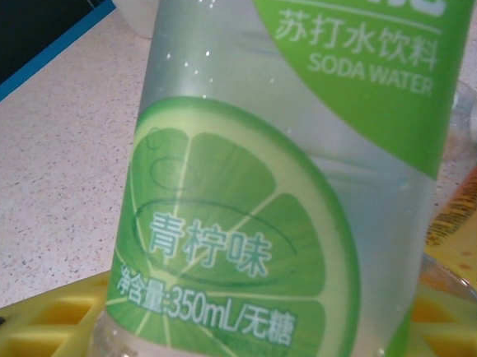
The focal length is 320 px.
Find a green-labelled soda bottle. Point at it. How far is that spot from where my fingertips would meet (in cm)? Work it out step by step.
Where the fingertips would meet: pixel (238, 282), depth ≈ 9.3 cm
Green-labelled soda bottle: pixel (282, 169), depth ≈ 5.0 cm
Forward = object depth - fingertip depth = 5.0 - 9.3 = -4.3 cm
Right of the fingertips ≈ 0.6 cm
Down from the fingertips ≈ -3.4 cm
Straight-line distance = √(forward² + right² + down²) = √((-4.3)² + 0.6² + (-3.4)²) = 5.5 cm
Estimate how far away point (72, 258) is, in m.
0.314
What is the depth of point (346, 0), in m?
0.048
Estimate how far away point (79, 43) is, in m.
0.577
